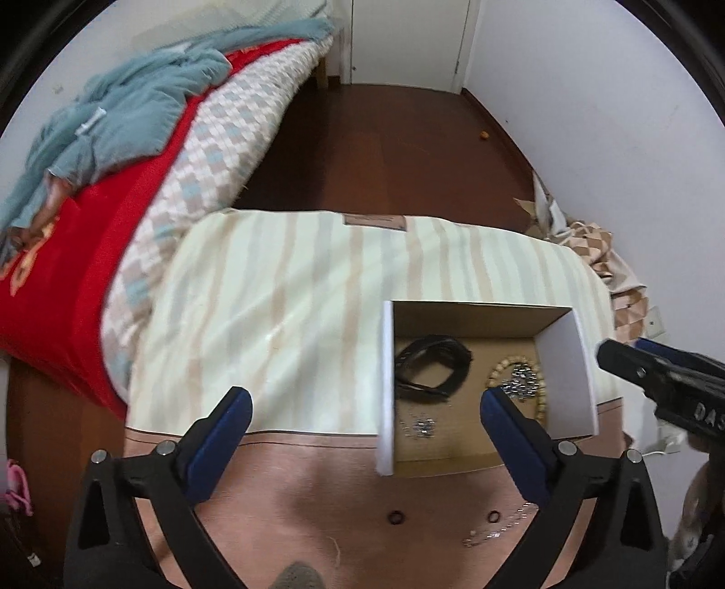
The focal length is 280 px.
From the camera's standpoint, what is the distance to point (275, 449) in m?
0.202

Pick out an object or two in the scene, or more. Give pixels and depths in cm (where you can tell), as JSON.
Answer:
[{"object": "black cord", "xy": [431, 367]}, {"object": "striped cloth", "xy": [295, 295], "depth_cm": 26.3}, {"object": "worktop", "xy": [295, 476], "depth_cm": 19.5}, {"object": "box", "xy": [567, 363], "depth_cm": 20.1}]

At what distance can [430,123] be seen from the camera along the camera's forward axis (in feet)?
4.231

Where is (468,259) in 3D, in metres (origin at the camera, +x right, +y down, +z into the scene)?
(0.119, -0.055, 0.299)

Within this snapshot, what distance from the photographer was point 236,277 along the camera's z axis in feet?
0.900

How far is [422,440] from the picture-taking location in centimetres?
21.4

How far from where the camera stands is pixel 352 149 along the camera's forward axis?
111.2 centimetres

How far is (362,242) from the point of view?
295 millimetres

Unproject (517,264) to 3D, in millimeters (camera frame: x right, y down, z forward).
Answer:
(187, -53, 300)

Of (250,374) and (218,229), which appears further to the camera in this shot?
(218,229)

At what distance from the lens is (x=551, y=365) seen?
8.82 inches

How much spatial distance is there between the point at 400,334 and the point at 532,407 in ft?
0.509

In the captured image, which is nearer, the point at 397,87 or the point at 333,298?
the point at 333,298

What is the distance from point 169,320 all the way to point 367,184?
3.036ft

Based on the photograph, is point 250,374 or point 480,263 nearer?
point 250,374

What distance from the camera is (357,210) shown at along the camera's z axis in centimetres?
93.3

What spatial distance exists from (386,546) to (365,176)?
1.119 m

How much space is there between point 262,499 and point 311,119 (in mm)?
1613
